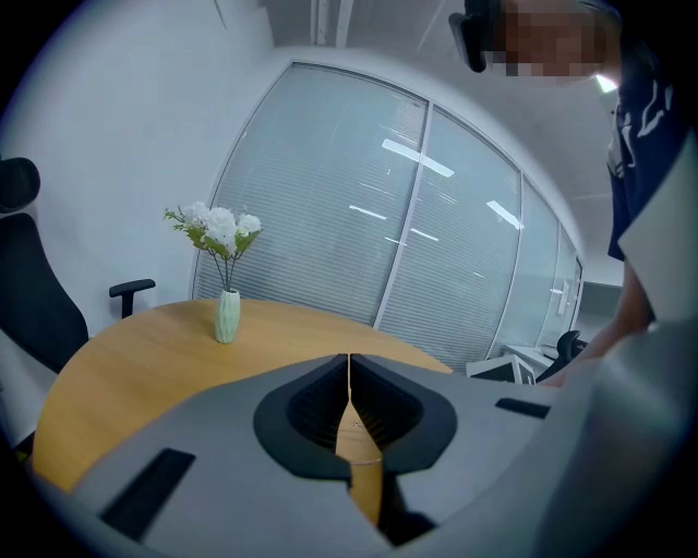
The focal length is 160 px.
Input: please estimate depth for the spot at (x=286, y=331)
Output: It's 496 mm away.
Input: please estimate depth for the spot at (x=357, y=132)
Output: It's 801 mm away.
Input: please estimate depth for the spot at (x=476, y=304)
Output: It's 1009 mm away.
Input: please estimate depth for the spot at (x=457, y=167)
Output: It's 897 mm away.
Input: please estimate depth for the spot at (x=368, y=246)
Output: It's 879 mm away.
Input: please estimate depth for the spot at (x=408, y=190)
Output: It's 872 mm away.
